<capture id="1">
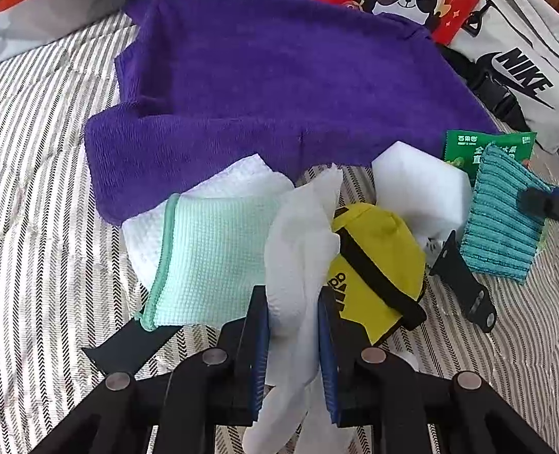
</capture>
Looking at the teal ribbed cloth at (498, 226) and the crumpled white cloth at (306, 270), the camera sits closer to the crumpled white cloth.
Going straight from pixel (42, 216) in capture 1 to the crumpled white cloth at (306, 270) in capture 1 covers 158 mm.
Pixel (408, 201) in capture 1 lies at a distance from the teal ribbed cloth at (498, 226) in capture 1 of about 74 mm.
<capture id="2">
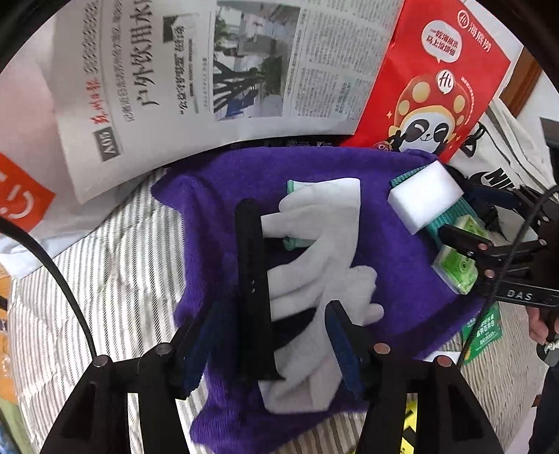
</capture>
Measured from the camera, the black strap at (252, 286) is 143 mm away.
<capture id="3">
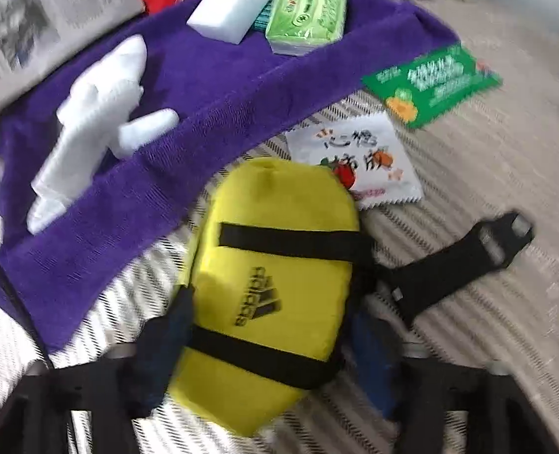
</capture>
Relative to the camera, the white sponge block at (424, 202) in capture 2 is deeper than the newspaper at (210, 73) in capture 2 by 66 mm.
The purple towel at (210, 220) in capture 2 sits 166 mm from the camera.
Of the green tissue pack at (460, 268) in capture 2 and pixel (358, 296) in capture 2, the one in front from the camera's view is pixel (358, 296) in capture 2.
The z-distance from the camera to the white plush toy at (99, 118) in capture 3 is 154 mm.
